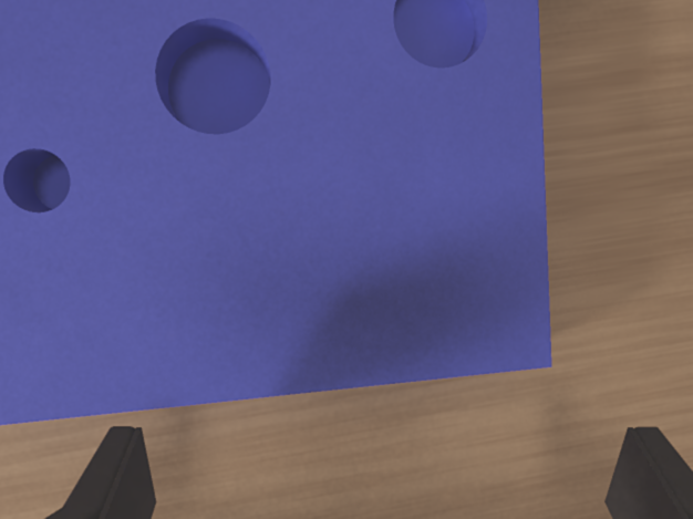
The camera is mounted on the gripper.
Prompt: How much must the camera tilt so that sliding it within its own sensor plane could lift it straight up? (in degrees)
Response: 81

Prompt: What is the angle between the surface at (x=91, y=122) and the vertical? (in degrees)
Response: 90

